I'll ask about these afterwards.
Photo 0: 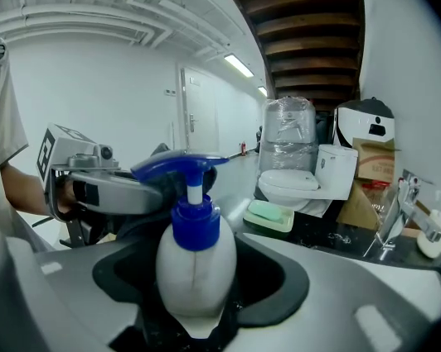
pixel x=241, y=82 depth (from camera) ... 11 ft.
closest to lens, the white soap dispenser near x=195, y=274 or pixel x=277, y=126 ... The white soap dispenser near x=195, y=274.
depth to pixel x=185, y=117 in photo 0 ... 6 ft.
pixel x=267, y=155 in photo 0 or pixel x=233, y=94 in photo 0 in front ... Pixel x=267, y=155 in photo 0.
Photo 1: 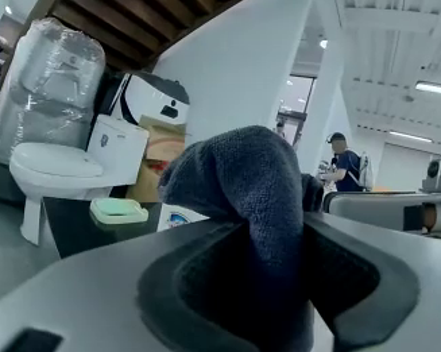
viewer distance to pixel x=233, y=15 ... 5 ft.
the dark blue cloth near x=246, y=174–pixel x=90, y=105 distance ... 5 ft.
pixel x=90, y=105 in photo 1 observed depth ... 4 ft.
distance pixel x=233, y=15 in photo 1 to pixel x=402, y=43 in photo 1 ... 7 ft.
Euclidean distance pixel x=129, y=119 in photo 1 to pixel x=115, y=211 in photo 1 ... 4 ft.
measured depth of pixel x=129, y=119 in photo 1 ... 5 ft.
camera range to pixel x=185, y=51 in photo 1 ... 6 ft.
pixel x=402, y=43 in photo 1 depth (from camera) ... 5 ft.
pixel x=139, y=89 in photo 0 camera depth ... 4 ft.
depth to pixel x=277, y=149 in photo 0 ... 4 ft.
